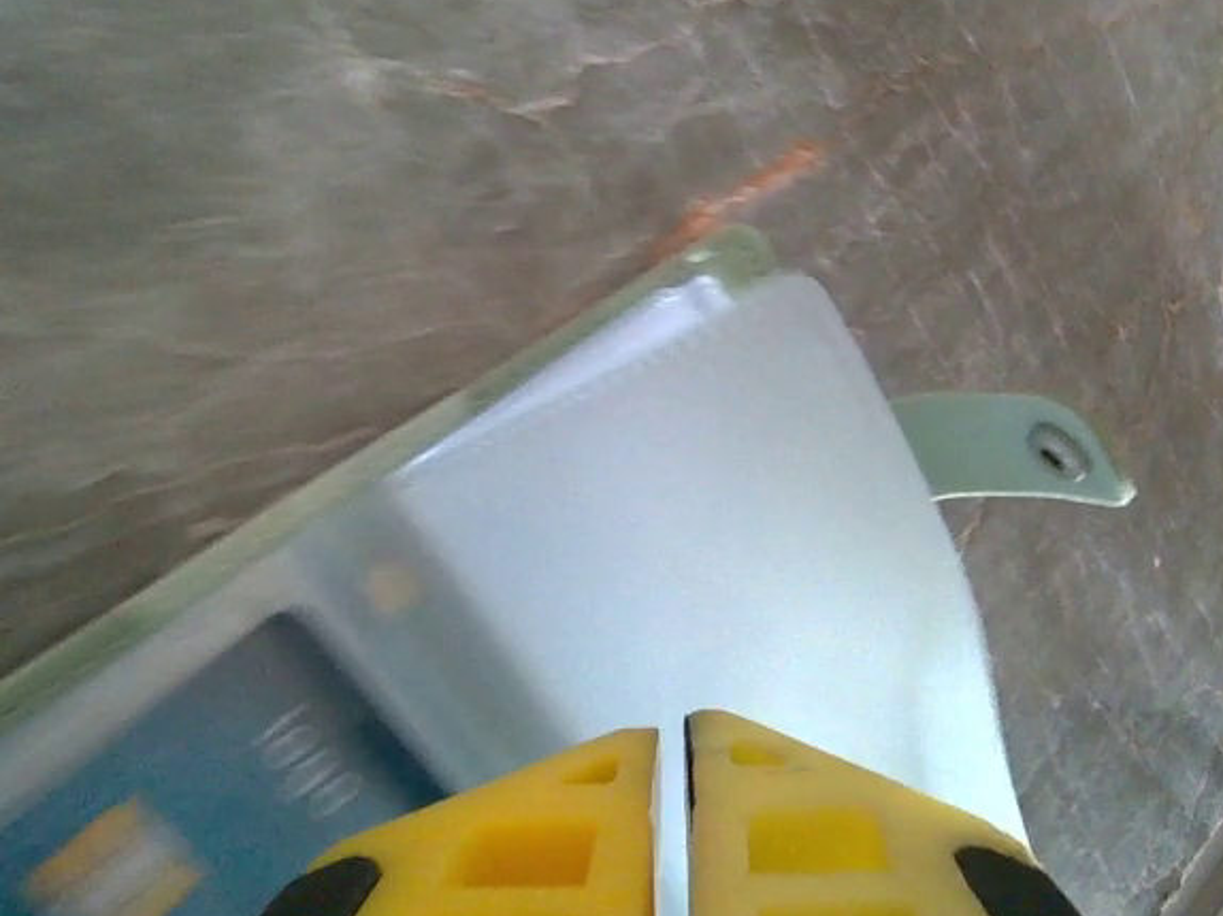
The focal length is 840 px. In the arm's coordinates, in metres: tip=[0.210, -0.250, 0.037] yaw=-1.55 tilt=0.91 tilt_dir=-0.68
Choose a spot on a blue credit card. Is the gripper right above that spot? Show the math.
Blue credit card: at (182, 844)
Where the gripper would land: (578, 738)
Error right in the image ≈ -0.046 m
Error up in the image ≈ -0.005 m
Image right, in the arm's axes = (cos(yaw), sin(yaw)) = (cos(-1.55), sin(-1.55)) = (0.021, -1.000)
Image up, in the arm's axes = (-sin(yaw), cos(yaw)) = (1.000, 0.021)
Move = error right * image right + error up * image up = -0.046 * (0.021, -1.000) + (-0.005) * (1.000, 0.021) = (-0.006, 0.046) m
New position = tip + move = (0.210, -0.250) + (-0.006, 0.046) = (0.204, -0.204) m
Distance to move = sqrt((-0.006)^2 + 0.046^2) = 0.046 m
Lined up (within 0.02 m)? 0.046 >= 0.02, so no
